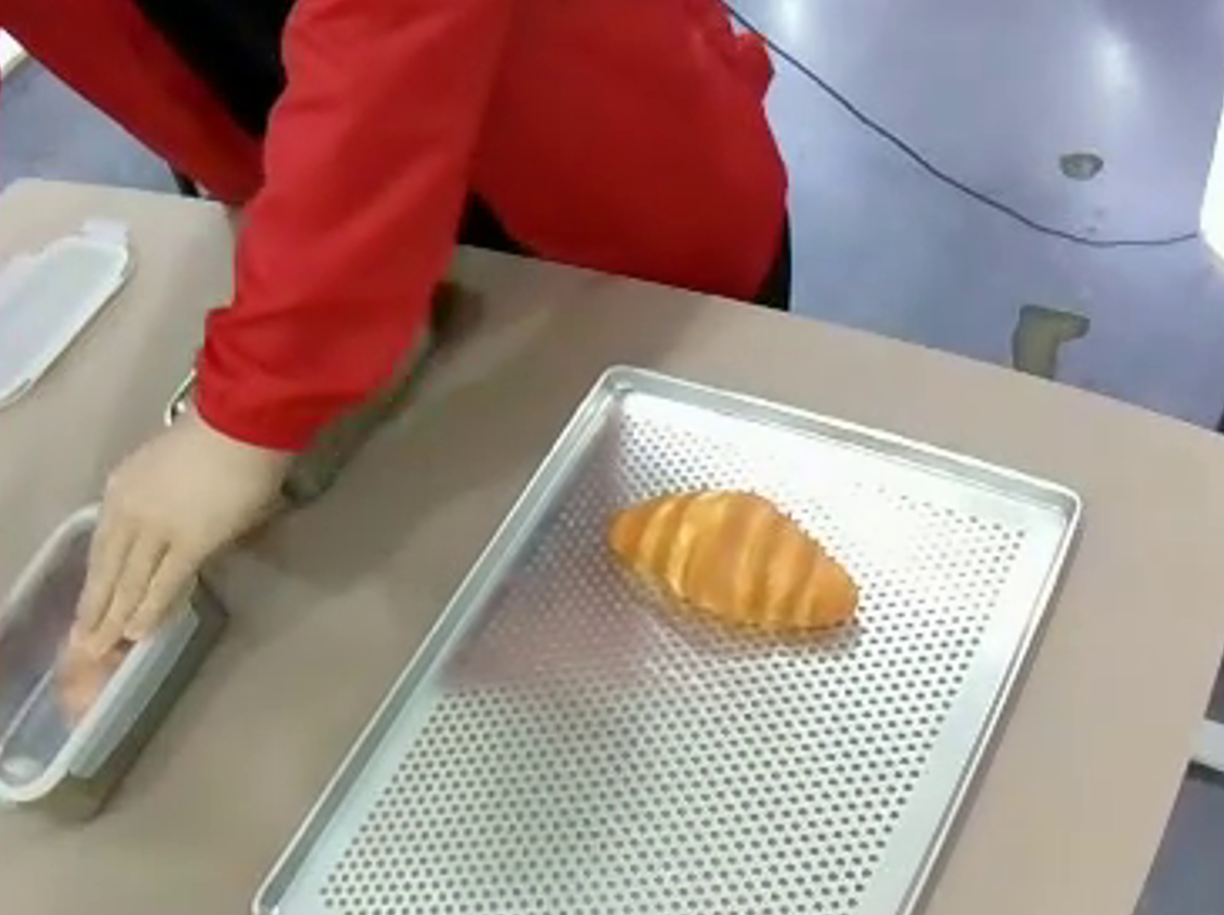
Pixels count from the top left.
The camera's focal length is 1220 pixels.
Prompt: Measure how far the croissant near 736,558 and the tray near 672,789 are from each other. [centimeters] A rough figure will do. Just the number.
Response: 12

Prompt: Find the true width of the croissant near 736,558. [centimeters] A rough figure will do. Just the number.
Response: 7

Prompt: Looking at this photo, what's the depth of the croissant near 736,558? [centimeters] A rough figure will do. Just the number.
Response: 62

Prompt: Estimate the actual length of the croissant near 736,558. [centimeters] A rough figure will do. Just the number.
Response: 12

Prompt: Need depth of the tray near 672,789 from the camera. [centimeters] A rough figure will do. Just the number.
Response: 61

